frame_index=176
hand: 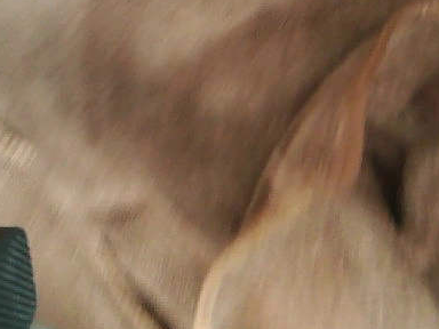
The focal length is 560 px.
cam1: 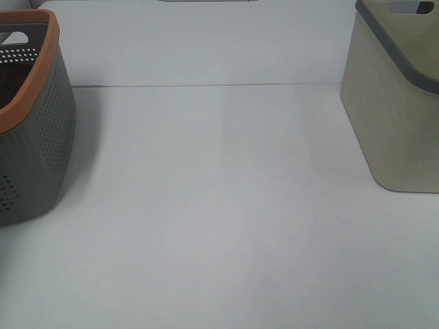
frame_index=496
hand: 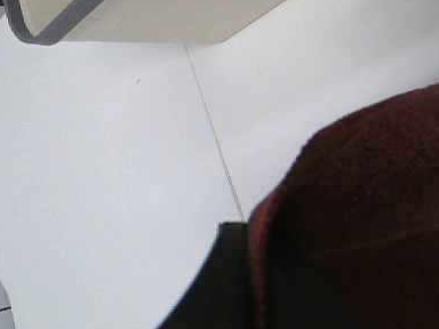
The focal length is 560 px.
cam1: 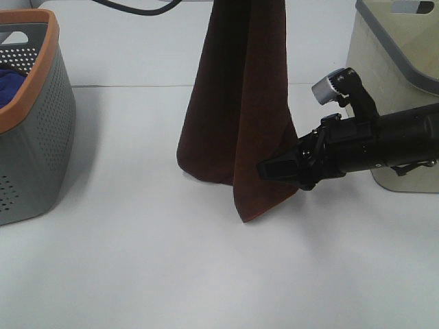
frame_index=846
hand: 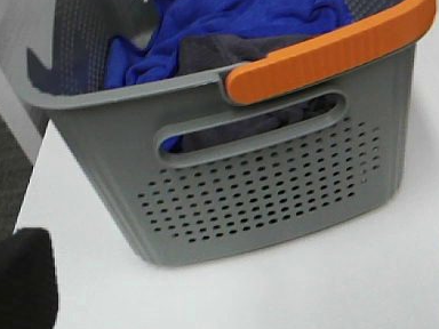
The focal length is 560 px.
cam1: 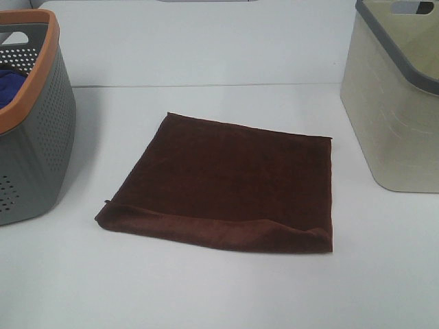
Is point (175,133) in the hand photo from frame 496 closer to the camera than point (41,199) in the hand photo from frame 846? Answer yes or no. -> no
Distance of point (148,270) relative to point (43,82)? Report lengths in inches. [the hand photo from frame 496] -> about 13.7 in
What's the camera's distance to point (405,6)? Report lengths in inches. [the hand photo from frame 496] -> about 17.6 in
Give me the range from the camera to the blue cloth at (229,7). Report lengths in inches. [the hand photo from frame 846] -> about 23.5 in
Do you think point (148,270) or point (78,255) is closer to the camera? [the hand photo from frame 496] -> point (148,270)
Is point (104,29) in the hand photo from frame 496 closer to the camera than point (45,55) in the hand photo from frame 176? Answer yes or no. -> no
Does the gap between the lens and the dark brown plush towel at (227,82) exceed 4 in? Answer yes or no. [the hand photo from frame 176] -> yes
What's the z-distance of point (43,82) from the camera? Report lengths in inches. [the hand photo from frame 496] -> about 34.3 in
